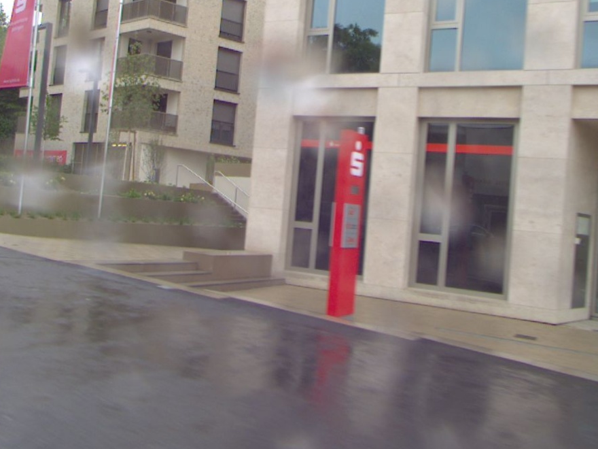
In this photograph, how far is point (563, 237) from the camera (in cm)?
1174

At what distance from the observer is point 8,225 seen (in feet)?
46.9

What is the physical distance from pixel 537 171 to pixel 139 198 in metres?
12.8

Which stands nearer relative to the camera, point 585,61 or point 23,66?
point 585,61

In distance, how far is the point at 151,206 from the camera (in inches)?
803

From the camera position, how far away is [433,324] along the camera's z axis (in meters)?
10.9

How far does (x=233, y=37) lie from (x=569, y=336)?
1193 inches

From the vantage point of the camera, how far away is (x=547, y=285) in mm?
11842

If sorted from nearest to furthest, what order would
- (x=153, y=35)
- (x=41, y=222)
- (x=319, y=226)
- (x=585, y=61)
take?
(x=585, y=61), (x=319, y=226), (x=41, y=222), (x=153, y=35)

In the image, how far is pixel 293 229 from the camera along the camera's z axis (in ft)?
47.5

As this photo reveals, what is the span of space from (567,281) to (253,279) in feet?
19.4

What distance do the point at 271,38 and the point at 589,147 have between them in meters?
6.74

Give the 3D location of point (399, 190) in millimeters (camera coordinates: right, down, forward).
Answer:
(1937, -635, 13084)

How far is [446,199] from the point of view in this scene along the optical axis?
12980mm

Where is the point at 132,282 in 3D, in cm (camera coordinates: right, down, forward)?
(-223, 74, 892)

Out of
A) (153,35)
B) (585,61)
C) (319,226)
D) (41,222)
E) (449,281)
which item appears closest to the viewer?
(585,61)

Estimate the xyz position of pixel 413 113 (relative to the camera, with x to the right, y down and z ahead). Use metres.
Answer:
(2.21, -2.08, 13.01)

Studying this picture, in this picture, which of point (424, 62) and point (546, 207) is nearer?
point (546, 207)

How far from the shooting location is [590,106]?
1167 cm

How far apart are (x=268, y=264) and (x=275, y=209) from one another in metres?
1.14

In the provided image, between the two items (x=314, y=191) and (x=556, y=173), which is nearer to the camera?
(x=556, y=173)

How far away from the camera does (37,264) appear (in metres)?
9.31

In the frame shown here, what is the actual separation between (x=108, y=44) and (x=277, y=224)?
26.4 metres
